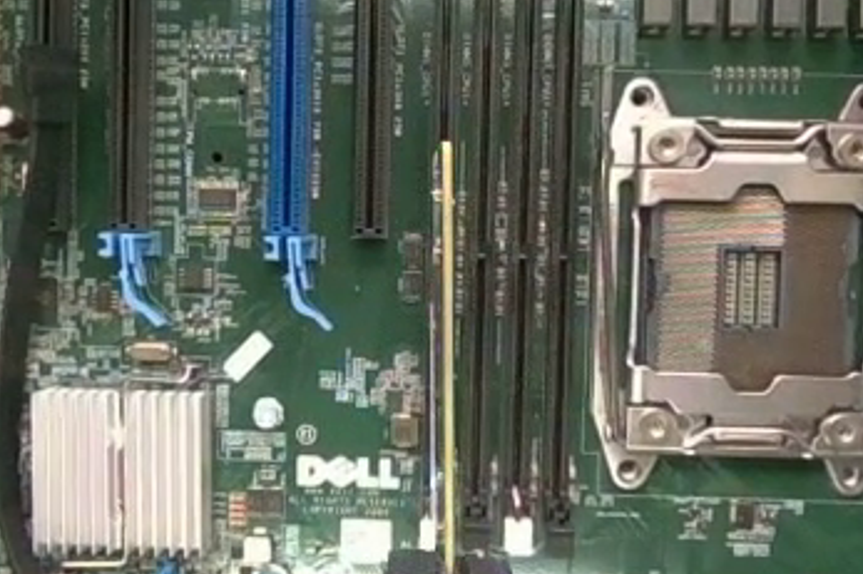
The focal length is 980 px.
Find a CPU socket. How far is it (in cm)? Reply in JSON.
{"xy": [752, 267], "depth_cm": 24.3}
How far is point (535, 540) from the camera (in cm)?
24.1
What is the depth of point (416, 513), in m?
0.253
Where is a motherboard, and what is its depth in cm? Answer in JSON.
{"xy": [220, 426], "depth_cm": 25.4}
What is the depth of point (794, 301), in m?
0.243
